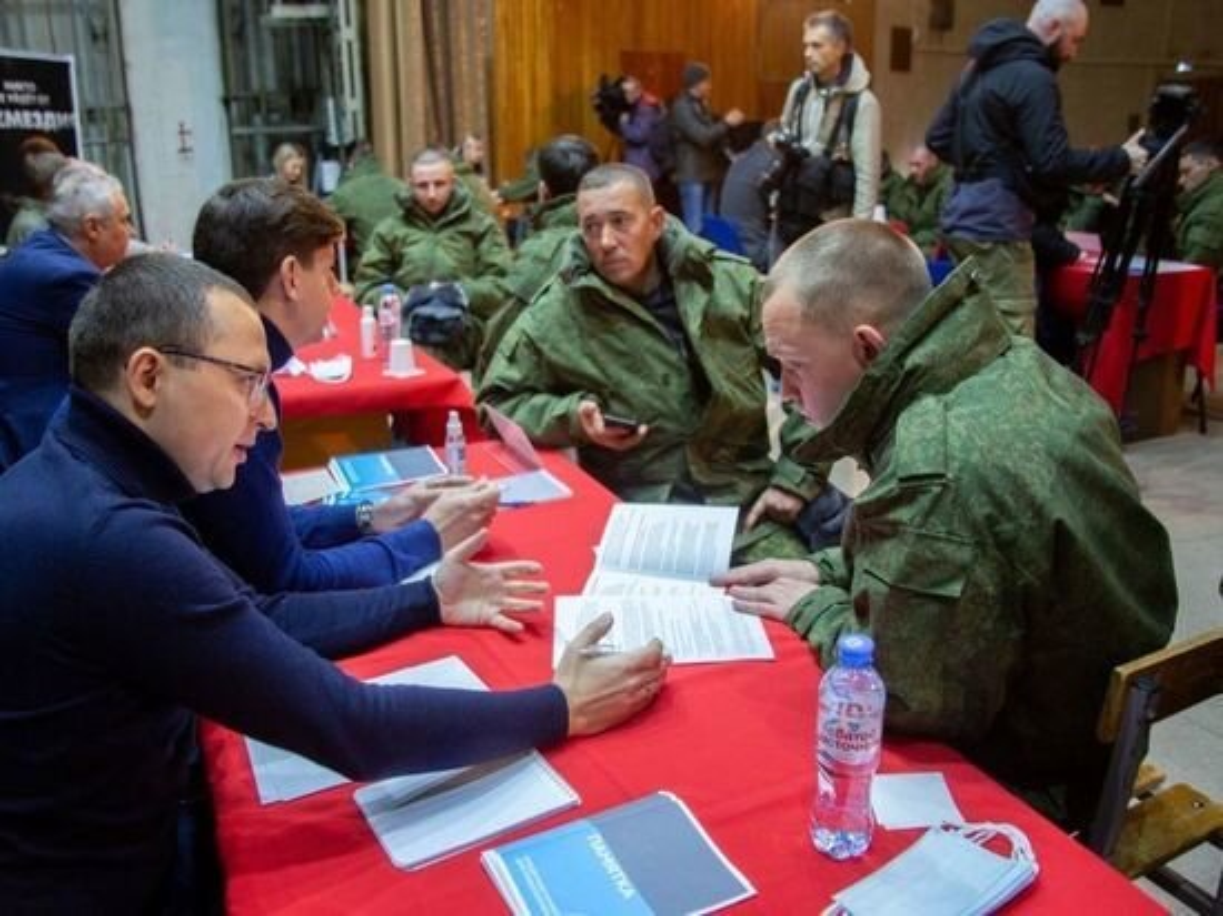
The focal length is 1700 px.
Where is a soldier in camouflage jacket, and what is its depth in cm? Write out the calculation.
Pixel: (966, 516)
Edges: (837, 227), (1090, 805)
Size in the image = √((1090 - 837)² + (805 - 227)²) = 631 px
True size ≈ 68.2 cm
Distance = focal length · true size / size in the image = 1700 · 68.2 / 631 = 183.7 cm
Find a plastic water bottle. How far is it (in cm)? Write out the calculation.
Pixel: (848, 750)
Edges: (839, 857), (857, 634)
Size in the image = √((857 - 839)² + (857 - 634)²) = 224 px
True size ≈ 21.7 cm
Distance = focal length · true size / size in the image = 1700 · 21.7 / 224 = 164.7 cm
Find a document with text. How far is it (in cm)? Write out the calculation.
Pixel: (670, 625)
Edges: (557, 616), (768, 636)
Size in the image = √((768 - 557)² + (636 - 616)²) = 212 px
True size ≈ 25.6 cm
Distance = focal length · true size / size in the image = 1700 · 25.6 / 212 = 205.3 cm
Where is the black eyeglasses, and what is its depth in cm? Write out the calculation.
Pixel: (236, 367)
Edges: (158, 347), (265, 387)
Size in the image = √((265 - 158)² + (387 - 347)²) = 114 px
True size ≈ 12.0 cm
Distance = focal length · true size / size in the image = 1700 · 12.0 / 114 = 178.9 cm
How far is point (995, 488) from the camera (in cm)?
176.6
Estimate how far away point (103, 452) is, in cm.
168.1
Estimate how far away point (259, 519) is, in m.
2.099
